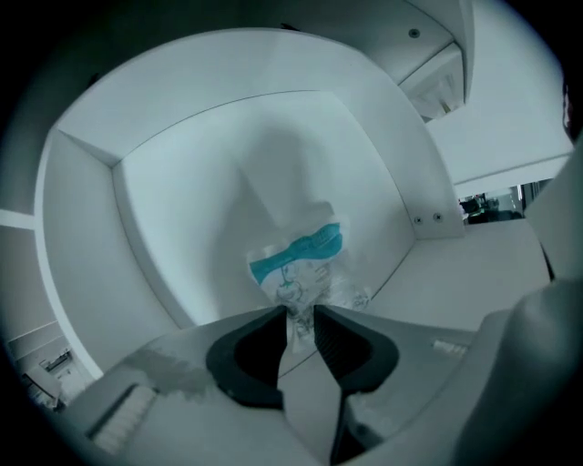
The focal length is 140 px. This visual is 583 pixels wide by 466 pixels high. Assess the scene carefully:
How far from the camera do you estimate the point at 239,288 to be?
0.352 ft

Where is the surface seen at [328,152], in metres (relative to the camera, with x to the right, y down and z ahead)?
(0.036, -0.089, 0.130)

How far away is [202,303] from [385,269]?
20.8 centimetres

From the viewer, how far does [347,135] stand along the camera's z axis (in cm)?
13.7

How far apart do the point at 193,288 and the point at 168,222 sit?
0.189 ft

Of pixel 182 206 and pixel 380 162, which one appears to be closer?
pixel 182 206

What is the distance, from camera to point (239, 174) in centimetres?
10.7

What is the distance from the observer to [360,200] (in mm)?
143

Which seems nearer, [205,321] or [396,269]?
[205,321]

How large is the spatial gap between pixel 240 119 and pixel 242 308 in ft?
0.581

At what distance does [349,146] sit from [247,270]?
17.1 centimetres

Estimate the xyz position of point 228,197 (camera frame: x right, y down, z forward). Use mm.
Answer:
(-54, -31, 105)

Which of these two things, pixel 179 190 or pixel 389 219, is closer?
pixel 179 190

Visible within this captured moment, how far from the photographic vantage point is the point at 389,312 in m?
0.131

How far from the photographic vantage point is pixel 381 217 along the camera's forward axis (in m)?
0.155

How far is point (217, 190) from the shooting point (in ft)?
0.335

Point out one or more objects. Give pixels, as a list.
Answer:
- crumpled clear wrapper (300, 261)

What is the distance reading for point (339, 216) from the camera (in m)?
0.135
